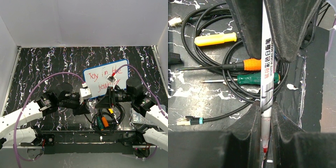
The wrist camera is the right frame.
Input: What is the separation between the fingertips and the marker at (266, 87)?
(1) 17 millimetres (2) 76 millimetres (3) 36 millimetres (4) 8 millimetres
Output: 3
